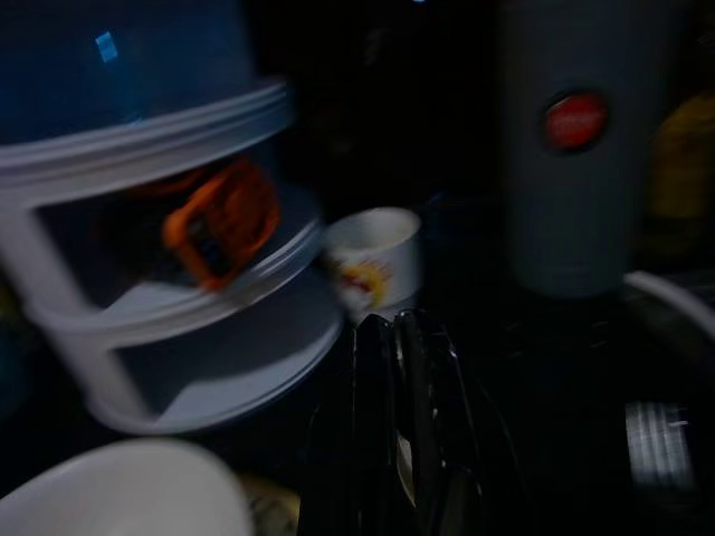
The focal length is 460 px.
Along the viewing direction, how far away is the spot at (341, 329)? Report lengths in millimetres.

about 433 millimetres

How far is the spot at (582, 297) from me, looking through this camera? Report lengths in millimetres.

about 423 millimetres

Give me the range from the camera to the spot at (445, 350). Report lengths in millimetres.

about 81 millimetres

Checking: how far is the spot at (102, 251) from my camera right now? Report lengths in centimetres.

about 31.2 centimetres

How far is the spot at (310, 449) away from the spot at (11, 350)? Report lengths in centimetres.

about 47.3 centimetres

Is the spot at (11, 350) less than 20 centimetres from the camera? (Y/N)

N

